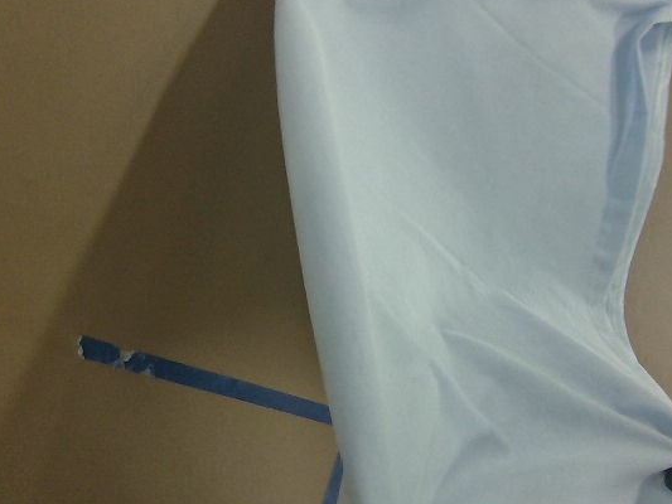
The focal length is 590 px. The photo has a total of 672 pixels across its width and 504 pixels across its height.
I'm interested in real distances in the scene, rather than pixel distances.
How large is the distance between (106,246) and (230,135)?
0.277 feet

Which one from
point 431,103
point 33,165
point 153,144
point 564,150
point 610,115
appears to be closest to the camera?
point 33,165

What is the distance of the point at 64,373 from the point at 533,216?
11.82 inches

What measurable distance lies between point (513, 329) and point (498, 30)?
0.193 metres

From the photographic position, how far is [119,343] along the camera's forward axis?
28.0cm

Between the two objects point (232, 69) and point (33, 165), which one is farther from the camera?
point (232, 69)

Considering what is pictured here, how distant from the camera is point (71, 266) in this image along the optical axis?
0.887ft

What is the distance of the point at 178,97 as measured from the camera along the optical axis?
0.296 meters

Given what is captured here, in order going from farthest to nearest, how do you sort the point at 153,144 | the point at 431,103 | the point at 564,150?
the point at 564,150, the point at 431,103, the point at 153,144

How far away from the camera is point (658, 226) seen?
0.482 meters

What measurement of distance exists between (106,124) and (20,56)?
45 millimetres

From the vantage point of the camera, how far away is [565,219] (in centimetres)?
41.4

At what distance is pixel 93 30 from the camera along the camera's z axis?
27.7cm

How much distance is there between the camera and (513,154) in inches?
15.31

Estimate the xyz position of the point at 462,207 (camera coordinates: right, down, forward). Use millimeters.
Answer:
(78, -28, 361)

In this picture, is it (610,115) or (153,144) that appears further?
(610,115)

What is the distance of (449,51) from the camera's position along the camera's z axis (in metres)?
0.361

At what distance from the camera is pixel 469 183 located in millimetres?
366

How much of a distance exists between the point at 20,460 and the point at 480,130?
12.13 inches

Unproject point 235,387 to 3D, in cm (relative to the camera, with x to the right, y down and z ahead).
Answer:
(-5.2, 7.0, 30.4)

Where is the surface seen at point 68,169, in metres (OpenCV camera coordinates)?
(-0.123, -0.038, 0.271)

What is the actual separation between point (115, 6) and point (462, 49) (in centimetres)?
20.3

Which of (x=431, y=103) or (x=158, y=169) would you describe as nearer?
(x=158, y=169)
